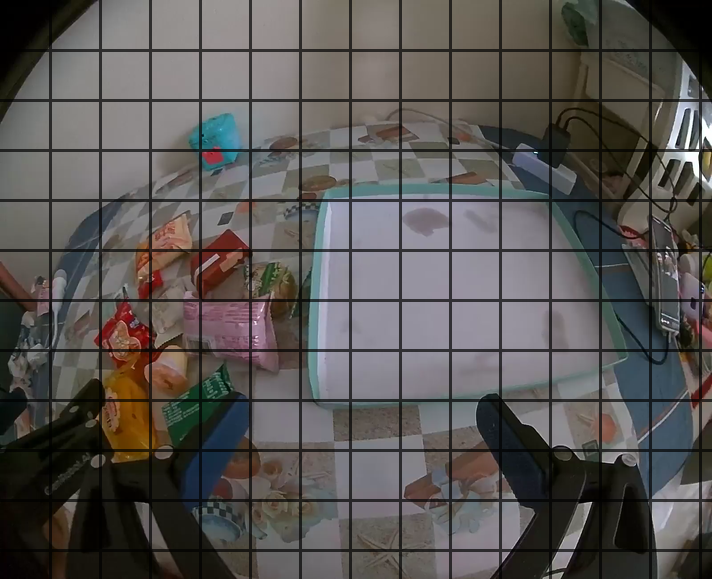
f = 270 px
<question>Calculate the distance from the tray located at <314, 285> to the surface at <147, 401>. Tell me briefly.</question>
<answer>approx 0.210 m</answer>
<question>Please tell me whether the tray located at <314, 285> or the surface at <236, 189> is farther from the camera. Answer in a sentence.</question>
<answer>The surface at <236, 189> is deeper.</answer>
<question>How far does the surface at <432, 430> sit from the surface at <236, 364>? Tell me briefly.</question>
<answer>Close to 0.176 m.</answer>
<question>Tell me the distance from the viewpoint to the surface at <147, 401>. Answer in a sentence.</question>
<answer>The surface at <147, 401> sits about 0.205 m away.</answer>
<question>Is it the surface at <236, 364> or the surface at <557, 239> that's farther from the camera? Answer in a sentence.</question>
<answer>The surface at <557, 239> is further away.</answer>
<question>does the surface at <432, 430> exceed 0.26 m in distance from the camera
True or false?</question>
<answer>False</answer>
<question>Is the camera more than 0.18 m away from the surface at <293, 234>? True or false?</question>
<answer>True</answer>
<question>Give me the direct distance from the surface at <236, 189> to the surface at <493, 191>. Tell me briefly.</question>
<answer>Around 0.367 m, point to point.</answer>
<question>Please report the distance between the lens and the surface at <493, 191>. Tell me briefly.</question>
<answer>0.285 m, roughly.</answer>
